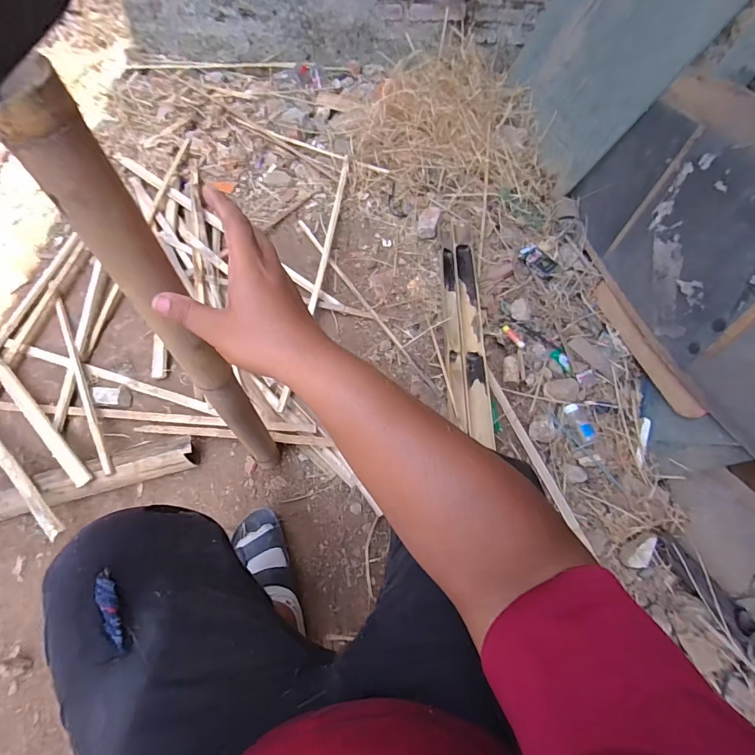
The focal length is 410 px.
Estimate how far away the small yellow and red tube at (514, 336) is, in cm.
106.0
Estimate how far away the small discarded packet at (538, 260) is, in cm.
114.1
